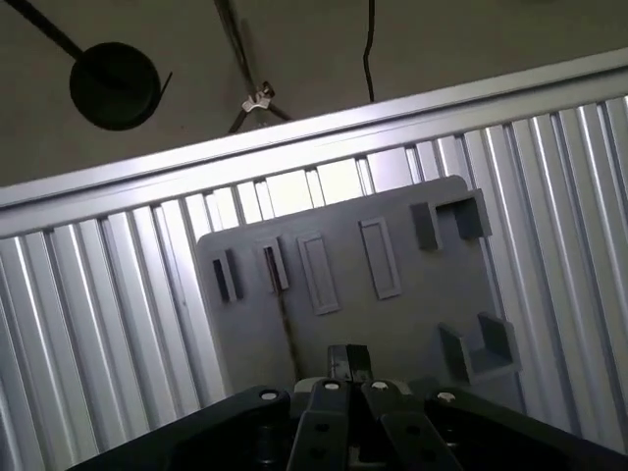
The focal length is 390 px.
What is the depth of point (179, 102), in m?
1.093
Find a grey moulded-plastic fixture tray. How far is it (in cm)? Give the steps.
Pixel: (378, 270)
Edge pixels: (220, 344), (488, 285)
Size in the image = sqrt((488 - 220)^2 + (344 - 285)^2) = 274 px
Actual size ≈ 20.6 cm
Distance = focal length * actual size / size in the image = 390 * 20.6 / 274 = 29.3 cm
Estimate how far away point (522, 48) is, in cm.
112.7
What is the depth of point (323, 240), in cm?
28.3
